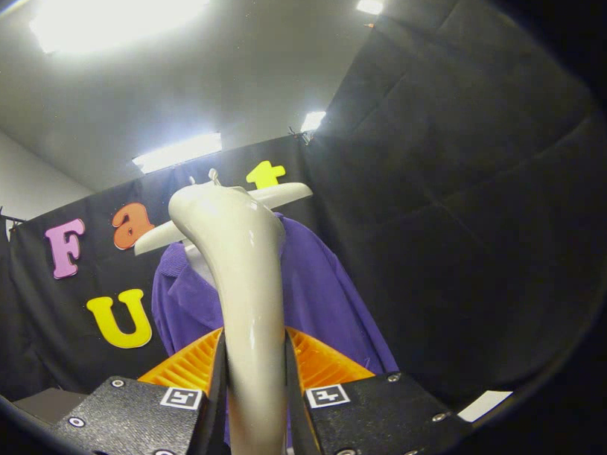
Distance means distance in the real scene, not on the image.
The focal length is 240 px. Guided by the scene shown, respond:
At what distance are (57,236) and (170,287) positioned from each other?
1023 millimetres

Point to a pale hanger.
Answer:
(283, 195)

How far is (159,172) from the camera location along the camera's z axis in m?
1.015

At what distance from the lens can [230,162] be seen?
3.685 ft

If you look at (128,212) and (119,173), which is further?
(119,173)

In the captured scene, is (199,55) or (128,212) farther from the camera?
(199,55)

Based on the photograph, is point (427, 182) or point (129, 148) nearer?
point (427, 182)

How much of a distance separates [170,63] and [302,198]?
196.3 cm

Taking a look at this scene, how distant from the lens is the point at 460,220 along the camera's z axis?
22.54 inches

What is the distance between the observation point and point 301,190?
1.505 feet

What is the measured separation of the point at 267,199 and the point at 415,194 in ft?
1.637

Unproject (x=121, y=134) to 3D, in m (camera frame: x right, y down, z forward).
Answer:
(-1.821, -1.126, 1.818)

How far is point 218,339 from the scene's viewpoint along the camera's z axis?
0.111m

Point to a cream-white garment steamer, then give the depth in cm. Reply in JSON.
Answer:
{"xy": [246, 272], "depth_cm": 11.7}

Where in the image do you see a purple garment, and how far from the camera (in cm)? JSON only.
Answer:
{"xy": [323, 293], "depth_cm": 37.8}

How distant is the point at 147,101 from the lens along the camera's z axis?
1615 millimetres

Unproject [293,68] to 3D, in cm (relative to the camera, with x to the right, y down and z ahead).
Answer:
(0.7, -186.0, 200.1)

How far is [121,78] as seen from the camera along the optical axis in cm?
117.7

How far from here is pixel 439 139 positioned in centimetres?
55.0

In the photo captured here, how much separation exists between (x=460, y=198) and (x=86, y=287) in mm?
1414
